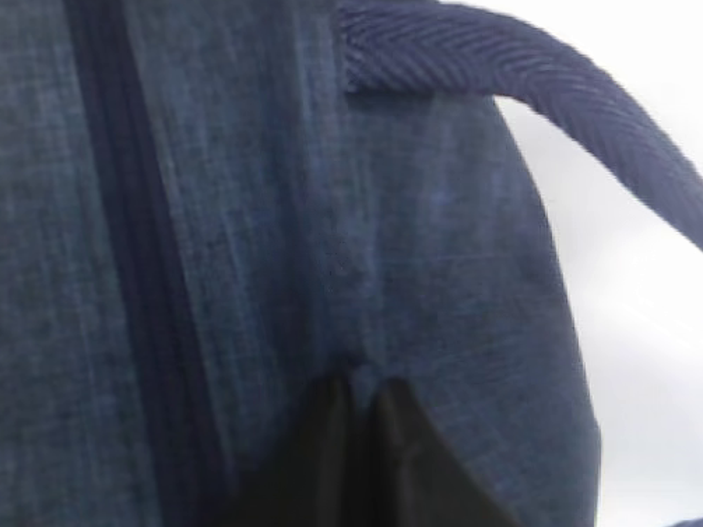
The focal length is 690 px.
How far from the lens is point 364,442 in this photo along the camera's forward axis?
0.108 meters

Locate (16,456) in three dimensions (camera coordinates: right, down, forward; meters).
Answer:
(-0.050, 0.029, 0.104)

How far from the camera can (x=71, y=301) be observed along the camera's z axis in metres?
0.110

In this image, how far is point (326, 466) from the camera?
8.8cm

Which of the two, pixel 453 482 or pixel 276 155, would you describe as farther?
pixel 276 155

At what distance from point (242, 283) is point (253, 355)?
0.48 inches

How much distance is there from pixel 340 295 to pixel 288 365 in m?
0.015

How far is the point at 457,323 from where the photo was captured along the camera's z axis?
0.423ft

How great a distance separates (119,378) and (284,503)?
0.141ft

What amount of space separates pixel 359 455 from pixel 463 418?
26 mm

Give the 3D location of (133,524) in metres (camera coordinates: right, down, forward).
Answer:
(-0.033, 0.040, 0.107)

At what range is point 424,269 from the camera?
127mm

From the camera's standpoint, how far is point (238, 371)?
114 millimetres

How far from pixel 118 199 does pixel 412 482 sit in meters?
0.066

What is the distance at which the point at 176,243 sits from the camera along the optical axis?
4.50 inches

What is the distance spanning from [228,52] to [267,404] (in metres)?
0.061

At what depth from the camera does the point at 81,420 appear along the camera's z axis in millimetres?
107

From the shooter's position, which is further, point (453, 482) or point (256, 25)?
point (256, 25)

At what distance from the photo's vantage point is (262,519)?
77mm

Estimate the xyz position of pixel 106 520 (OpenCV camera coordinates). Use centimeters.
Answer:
(-3.7, 3.9, 10.6)
